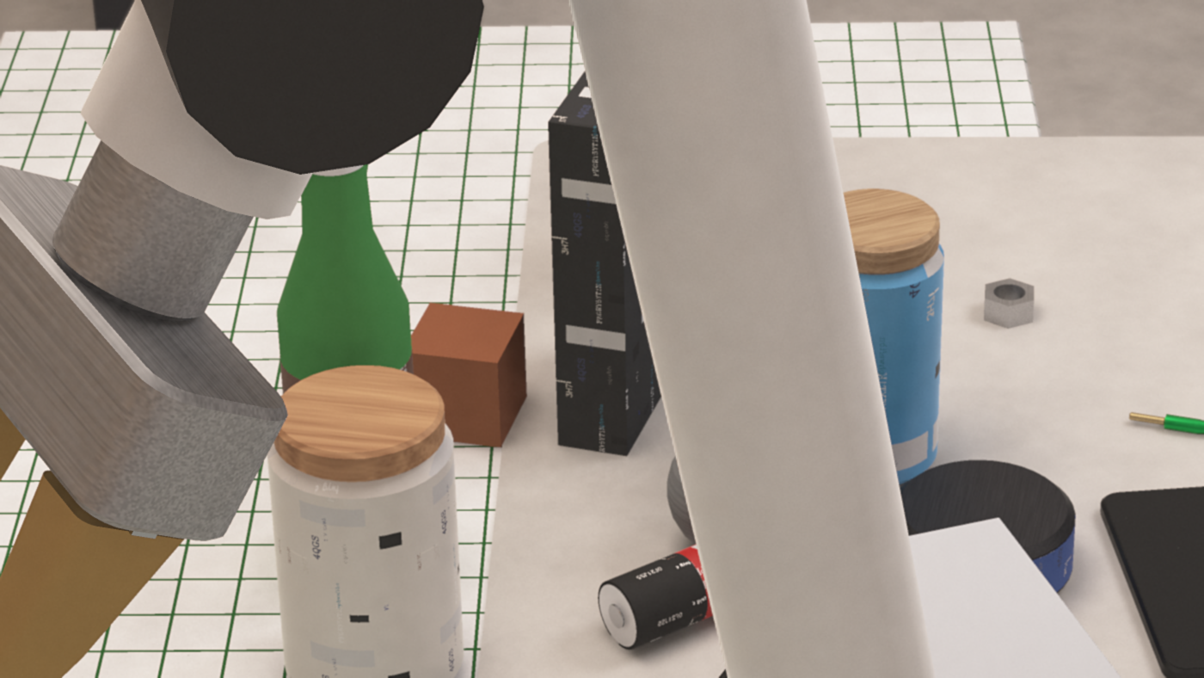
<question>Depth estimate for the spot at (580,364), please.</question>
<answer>It's about 5.5 ft away.</answer>
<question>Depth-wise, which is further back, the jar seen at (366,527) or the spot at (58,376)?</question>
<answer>The jar seen at (366,527) is the more distant one.</answer>
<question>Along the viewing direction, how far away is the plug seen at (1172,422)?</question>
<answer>The depth is 5.6 ft.</answer>
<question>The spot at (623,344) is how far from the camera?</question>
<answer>The spot at (623,344) sits about 5.4 ft away.</answer>
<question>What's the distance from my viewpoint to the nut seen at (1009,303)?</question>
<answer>5.8 ft or so.</answer>
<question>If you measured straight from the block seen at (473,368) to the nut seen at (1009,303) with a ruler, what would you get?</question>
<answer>Roughly 1.0 ft in a straight line.</answer>
